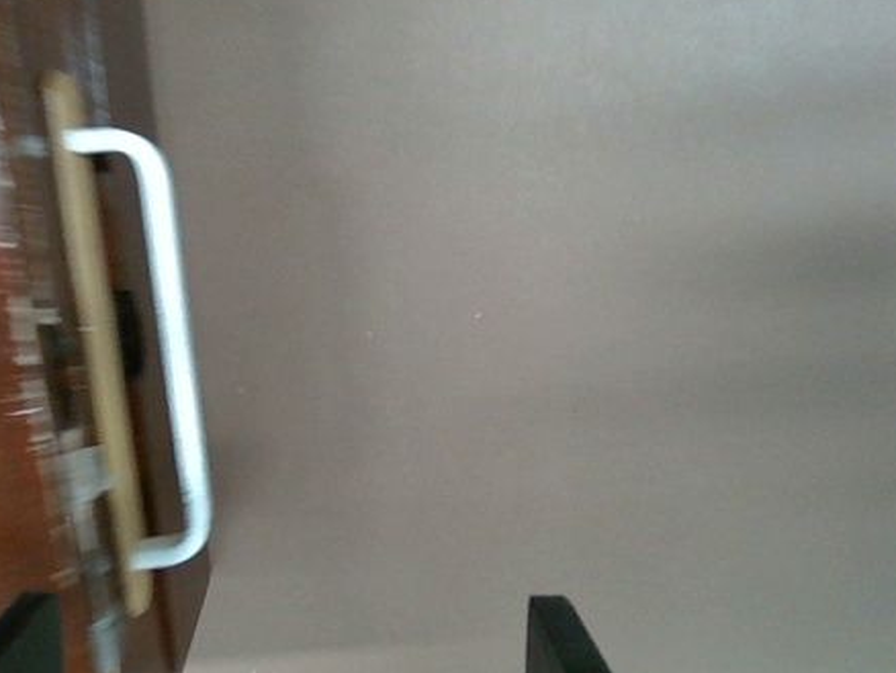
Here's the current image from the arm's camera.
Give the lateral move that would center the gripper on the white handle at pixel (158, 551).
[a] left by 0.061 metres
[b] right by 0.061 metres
a
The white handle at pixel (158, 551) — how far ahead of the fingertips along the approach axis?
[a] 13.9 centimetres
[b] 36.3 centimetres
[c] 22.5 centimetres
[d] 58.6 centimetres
a
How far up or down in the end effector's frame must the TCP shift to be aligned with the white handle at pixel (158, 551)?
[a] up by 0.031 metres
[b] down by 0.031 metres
b
